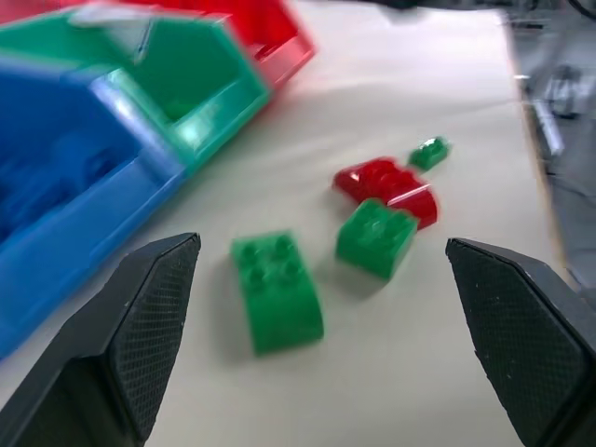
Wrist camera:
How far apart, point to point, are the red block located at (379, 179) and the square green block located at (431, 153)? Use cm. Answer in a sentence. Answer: The distance of the red block located at (379, 179) from the square green block located at (431, 153) is about 6.2 centimetres.
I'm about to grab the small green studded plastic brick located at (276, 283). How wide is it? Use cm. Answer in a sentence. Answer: The small green studded plastic brick located at (276, 283) is approximately 3.0 centimetres in width.
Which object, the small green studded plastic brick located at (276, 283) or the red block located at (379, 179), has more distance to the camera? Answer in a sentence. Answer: Comparing the small green studded plastic brick located at (276, 283) with the red block located at (379, 179), the object at greater depth is the red block.
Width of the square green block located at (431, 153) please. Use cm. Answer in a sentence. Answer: The square green block located at (431, 153) has a width of 1.7 centimetres.
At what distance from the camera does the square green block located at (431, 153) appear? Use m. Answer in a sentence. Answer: From where the picture was taken, the square green block located at (431, 153) is about 0.262 metres away.
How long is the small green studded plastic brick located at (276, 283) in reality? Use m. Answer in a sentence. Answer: Measured end to end, the small green studded plastic brick located at (276, 283) is approximately 0.055 metres.
